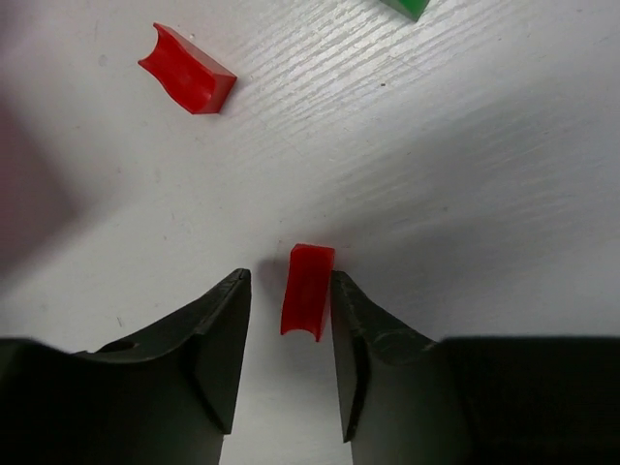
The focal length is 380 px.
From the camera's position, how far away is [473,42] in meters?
0.117

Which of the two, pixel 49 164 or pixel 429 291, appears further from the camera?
pixel 49 164

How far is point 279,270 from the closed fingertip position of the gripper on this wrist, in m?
0.012

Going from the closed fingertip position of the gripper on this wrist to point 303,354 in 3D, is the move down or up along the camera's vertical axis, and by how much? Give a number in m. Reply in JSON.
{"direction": "down", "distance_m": 0.036}

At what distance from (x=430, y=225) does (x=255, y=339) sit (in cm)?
9.3

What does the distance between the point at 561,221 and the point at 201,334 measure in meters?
0.121

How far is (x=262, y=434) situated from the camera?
192mm

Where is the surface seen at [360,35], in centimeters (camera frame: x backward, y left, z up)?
(-12.4, -1.9, 6.6)

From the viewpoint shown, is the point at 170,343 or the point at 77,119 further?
the point at 77,119

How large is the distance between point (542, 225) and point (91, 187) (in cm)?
18.3

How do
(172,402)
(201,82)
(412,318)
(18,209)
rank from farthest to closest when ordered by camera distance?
(18,209) > (412,318) > (201,82) > (172,402)

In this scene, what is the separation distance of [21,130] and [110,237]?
0.062m

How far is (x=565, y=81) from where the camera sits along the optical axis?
0.115m

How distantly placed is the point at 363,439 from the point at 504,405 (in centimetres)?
4.6

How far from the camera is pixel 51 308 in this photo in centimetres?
20.1

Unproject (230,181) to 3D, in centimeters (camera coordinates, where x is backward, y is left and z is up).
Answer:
(-15.2, 2.9, 2.2)

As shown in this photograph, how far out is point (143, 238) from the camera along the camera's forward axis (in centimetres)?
17.2

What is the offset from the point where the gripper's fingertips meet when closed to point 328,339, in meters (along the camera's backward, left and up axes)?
(-0.015, -0.017, -0.028)

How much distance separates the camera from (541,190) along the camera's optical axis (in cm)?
12.6

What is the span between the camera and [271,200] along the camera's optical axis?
0.494ft

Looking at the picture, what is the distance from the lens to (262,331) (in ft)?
0.564

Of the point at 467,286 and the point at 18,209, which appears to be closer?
the point at 467,286

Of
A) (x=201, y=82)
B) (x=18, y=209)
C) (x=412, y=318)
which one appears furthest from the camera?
(x=18, y=209)

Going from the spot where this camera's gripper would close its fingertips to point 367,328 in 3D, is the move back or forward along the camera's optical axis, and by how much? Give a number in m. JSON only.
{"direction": "back", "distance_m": 0.062}

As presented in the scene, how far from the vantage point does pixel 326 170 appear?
0.464ft

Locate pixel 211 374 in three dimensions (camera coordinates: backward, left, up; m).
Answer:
(-0.091, 0.022, -0.033)

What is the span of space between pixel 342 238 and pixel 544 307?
7.8 centimetres
